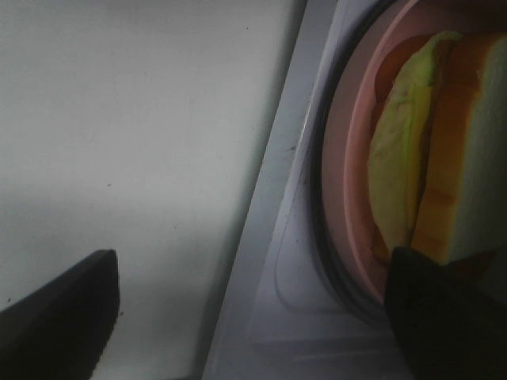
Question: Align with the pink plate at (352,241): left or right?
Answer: right

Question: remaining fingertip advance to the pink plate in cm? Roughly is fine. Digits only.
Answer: 8

